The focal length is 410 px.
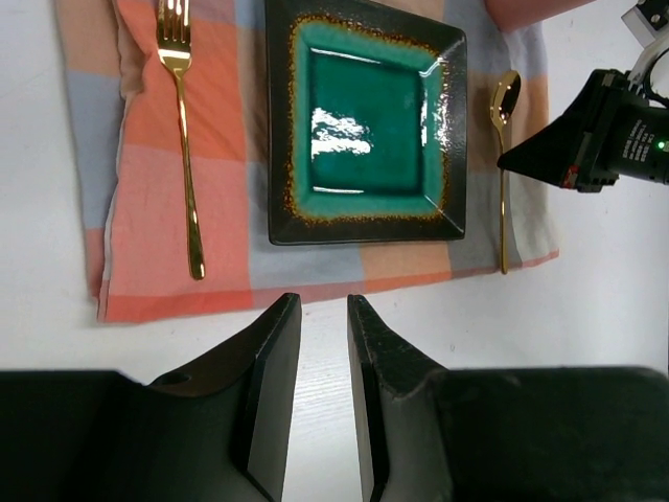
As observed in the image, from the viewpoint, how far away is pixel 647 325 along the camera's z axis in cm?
63.4

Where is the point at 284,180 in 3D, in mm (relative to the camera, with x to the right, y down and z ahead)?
(-42, -60, 325)

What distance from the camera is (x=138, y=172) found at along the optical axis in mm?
282

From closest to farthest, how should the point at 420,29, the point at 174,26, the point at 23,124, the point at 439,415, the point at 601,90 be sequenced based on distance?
the point at 439,415, the point at 23,124, the point at 174,26, the point at 601,90, the point at 420,29

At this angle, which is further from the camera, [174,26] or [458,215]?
[458,215]

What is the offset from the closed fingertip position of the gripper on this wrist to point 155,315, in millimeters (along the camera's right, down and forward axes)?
(-123, 25, 139)

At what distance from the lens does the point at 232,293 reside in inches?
12.54

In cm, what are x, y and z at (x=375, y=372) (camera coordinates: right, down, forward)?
(0.7, 2.2, 7.7)

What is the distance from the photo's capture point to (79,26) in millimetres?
268

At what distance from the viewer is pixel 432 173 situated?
0.400 metres

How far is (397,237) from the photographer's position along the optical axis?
37.6 cm

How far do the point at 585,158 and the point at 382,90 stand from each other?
0.614ft

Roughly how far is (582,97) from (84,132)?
394 millimetres

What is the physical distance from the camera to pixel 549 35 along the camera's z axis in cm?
49.6

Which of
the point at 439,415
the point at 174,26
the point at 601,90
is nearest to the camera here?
the point at 439,415

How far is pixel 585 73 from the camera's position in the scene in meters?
0.533

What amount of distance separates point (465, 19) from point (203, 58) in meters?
0.272

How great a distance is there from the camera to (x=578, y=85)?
1.729 ft

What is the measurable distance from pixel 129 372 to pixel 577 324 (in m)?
0.537

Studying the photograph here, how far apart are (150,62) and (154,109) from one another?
3.1 centimetres

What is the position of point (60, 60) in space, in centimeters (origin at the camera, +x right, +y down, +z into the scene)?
(-18.3, -12.9, 26.6)

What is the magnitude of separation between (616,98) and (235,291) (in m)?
0.344

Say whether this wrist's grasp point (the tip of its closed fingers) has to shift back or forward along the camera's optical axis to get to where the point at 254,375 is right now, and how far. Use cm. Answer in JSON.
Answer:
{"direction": "back", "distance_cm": 7.0}

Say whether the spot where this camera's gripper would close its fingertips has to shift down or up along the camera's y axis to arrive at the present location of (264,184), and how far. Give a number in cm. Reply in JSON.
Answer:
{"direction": "up", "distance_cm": 7.4}

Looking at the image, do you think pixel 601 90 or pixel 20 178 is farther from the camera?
pixel 601 90

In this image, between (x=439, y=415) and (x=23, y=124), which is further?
(x=23, y=124)

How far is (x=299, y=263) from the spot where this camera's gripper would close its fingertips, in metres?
0.200
